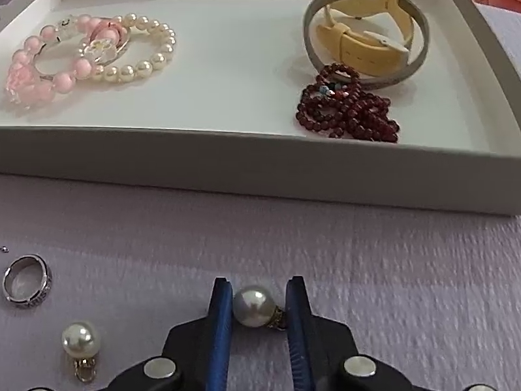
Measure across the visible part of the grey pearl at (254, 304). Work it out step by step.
Actual size ≈ 1.3 cm
Opposite edges: (254, 284), (254, 327)
Apparent size = 327 - 284 = 43 px
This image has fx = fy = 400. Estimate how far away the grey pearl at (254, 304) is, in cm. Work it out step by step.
Depth = focal length * actual size / apparent size = 400 * 1.3 / 43 = 12.1 cm
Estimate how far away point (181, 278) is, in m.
0.137
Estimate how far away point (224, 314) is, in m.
0.100
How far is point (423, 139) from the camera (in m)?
0.173
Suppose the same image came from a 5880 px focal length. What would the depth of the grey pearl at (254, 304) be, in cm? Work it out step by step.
Depth = focal length * actual size / apparent size = 5880 * 1.3 / 43 = 177.8 cm
